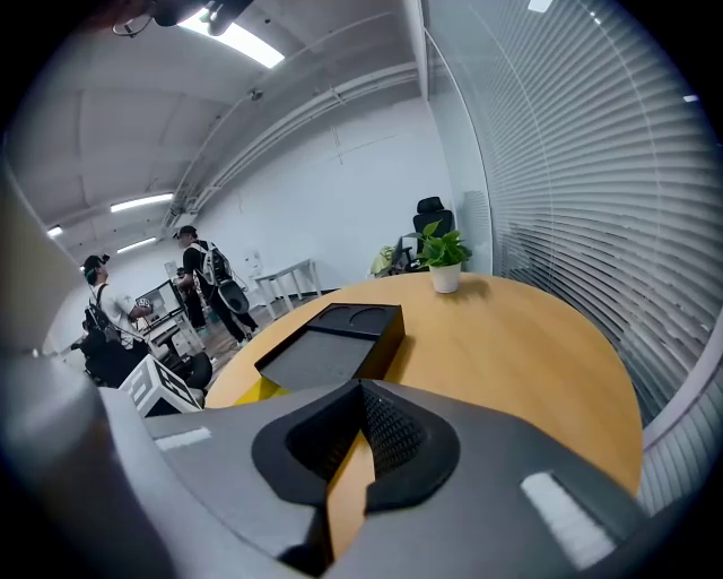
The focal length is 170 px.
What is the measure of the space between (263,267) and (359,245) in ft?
7.576

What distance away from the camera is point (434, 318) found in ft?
1.384

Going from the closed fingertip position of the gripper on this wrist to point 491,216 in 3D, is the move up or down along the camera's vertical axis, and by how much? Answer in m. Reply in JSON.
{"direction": "up", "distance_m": 0.491}

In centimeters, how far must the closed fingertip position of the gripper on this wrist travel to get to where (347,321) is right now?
25.1

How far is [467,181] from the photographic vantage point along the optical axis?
3.659 ft

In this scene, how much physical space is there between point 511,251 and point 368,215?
203.0 centimetres

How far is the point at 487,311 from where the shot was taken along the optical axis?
0.381 meters

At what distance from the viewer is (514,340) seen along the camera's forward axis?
0.268 metres

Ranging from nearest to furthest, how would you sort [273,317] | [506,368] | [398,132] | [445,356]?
1. [506,368]
2. [445,356]
3. [398,132]
4. [273,317]

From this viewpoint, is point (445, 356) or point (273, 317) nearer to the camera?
point (445, 356)

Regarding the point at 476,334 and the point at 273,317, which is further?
the point at 273,317

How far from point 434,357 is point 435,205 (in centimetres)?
209.9

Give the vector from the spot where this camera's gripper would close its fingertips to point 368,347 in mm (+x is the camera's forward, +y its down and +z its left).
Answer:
(179, 47, -19)

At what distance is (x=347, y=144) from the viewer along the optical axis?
2038mm

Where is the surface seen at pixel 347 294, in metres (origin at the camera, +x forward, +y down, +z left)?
(0.738, 0.021, 0.063)

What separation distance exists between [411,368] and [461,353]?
10.2 centimetres

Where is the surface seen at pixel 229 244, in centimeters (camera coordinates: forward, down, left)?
(356.9, -112.3, 328.8)

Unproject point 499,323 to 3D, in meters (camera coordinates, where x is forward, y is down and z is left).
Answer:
(0.326, 0.078, -0.316)

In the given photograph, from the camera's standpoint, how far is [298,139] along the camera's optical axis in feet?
7.136

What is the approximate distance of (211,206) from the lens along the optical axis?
331.1 centimetres

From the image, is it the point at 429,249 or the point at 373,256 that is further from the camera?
the point at 373,256

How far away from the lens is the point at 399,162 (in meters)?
1.949

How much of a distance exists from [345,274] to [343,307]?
253.5cm

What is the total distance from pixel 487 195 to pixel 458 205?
902 millimetres

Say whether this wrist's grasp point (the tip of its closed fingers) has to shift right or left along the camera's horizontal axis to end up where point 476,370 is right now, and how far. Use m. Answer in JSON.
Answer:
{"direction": "right", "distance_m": 0.203}

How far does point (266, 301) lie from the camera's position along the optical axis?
2.562m

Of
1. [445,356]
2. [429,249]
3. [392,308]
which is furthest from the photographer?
[429,249]
